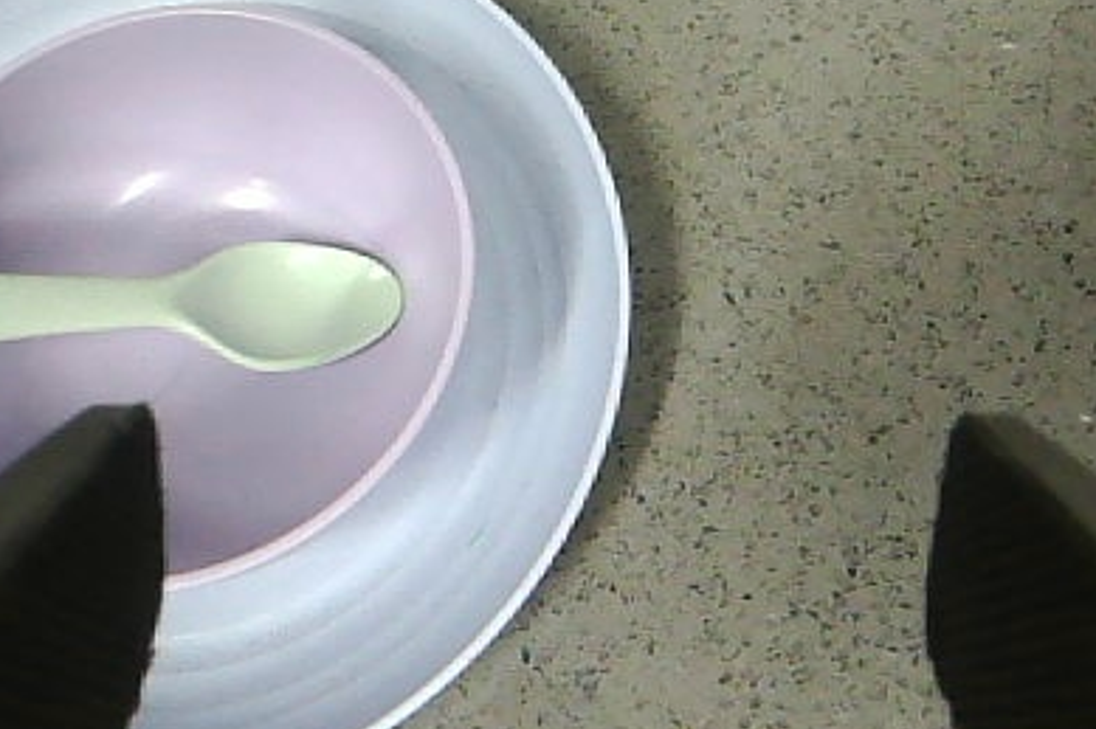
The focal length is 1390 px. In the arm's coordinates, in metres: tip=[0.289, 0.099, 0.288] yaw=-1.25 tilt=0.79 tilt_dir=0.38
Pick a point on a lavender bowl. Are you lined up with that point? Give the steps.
Lavender bowl: at (156, 139)
Spot straight below the gripper: (594, 683)
Offset right in the image ~ -0.112 m
Offset up in the image ~ 0.129 m
Image right, in the arm's axes = (cos(yaw), sin(yaw)) = (cos(-1.25), sin(-1.25)) = (0.315, -0.949)
Image up, in the arm's axes = (-sin(yaw), cos(yaw)) = (0.949, 0.315)
Move = offset right * image right + offset up * image up = -0.112 * (0.315, -0.949) + 0.129 * (0.949, 0.315) = (0.087, 0.147) m
New position = tip + move = (0.289, 0.099) + (0.087, 0.147) = (0.376, 0.246) m
Length of the move = sqrt(0.087**2 + 0.147**2) = 0.171 m
Lined up (within 0.02 m)? 0.171 >= 0.02, so no
